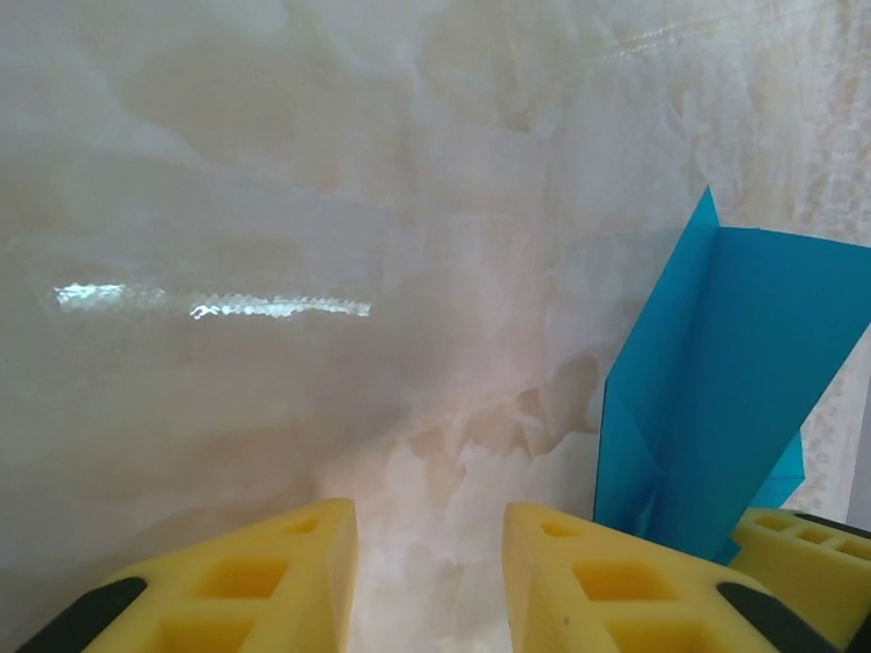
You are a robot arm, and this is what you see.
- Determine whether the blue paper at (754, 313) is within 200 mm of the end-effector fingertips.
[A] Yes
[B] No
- A
